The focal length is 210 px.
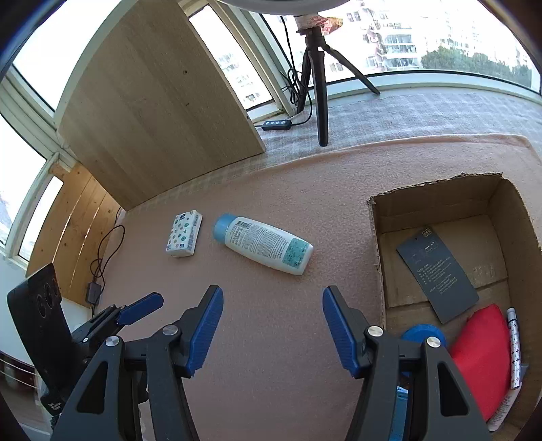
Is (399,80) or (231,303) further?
(399,80)

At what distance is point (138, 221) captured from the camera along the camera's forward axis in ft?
1.68

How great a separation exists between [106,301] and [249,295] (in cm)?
48.7

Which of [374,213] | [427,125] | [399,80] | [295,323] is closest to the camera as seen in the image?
[374,213]

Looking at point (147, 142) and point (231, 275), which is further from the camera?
point (147, 142)

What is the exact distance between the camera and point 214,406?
0.19 metres

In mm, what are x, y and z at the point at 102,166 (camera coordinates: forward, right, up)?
(439, -498, 201)

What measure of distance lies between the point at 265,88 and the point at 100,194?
0.67 m

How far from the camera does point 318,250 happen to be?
23.4cm

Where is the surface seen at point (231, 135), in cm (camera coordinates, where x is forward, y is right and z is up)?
(34.7, -7.4, 18.1)

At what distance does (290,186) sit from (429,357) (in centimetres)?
27.5

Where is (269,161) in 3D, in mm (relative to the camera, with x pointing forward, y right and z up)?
(351, -5, 128)

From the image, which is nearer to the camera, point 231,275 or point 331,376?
point 331,376

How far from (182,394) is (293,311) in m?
0.18

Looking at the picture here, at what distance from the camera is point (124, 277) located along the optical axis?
41.8cm

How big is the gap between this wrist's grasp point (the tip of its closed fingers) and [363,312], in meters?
0.11

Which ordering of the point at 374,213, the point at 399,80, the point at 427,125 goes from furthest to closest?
the point at 399,80 → the point at 427,125 → the point at 374,213

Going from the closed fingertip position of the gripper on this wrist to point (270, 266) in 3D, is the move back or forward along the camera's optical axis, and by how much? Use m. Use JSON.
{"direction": "forward", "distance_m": 0.108}

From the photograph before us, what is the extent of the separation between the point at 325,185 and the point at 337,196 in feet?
0.09

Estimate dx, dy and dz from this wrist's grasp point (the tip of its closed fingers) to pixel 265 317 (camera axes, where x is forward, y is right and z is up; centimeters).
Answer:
(9.6, -0.8, -5.7)

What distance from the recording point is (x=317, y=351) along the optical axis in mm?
182

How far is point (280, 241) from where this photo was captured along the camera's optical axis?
0.766 feet

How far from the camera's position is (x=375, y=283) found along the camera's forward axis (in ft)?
0.62

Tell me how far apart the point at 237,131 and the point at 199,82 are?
11.7 cm

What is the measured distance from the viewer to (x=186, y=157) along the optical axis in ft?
1.31

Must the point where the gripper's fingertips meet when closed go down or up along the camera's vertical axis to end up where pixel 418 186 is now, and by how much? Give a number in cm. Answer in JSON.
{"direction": "up", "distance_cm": 7.8}

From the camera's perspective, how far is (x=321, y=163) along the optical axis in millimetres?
291
